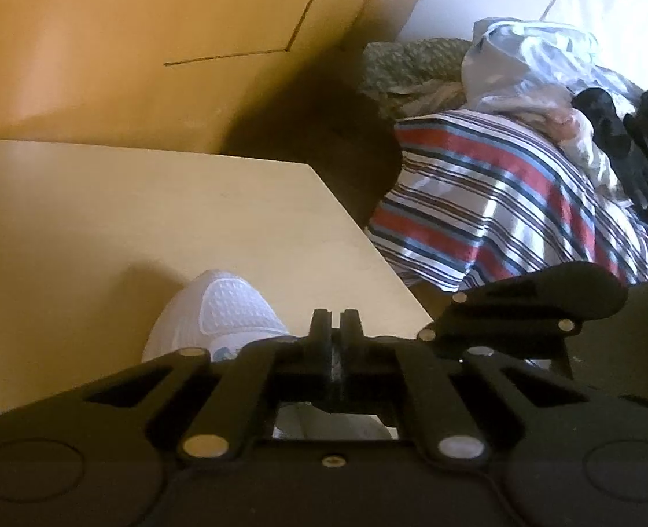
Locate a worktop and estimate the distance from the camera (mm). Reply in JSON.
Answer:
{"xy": [3, 260], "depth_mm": 274}

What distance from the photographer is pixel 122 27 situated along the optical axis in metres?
0.401

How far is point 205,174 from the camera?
49.4cm

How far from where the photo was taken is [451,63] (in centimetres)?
95.7

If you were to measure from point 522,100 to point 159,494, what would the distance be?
790 millimetres

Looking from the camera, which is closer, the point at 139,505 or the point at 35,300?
the point at 139,505

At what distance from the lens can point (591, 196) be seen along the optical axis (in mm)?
610

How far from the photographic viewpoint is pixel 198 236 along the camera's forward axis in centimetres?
41.5

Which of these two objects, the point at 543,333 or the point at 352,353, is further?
the point at 543,333

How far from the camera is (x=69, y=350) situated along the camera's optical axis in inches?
10.29

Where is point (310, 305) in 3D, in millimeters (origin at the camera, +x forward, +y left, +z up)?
(421, 13, -41)

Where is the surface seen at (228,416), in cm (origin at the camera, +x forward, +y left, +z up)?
(7.3, 1.7, -2.7)

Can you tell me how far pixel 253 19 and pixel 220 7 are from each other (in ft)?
0.367

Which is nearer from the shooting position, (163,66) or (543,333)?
(543,333)

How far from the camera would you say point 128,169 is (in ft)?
1.411

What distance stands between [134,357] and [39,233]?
0.142 m

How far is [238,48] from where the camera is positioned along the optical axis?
66.0 cm

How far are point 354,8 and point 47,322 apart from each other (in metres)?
1.076
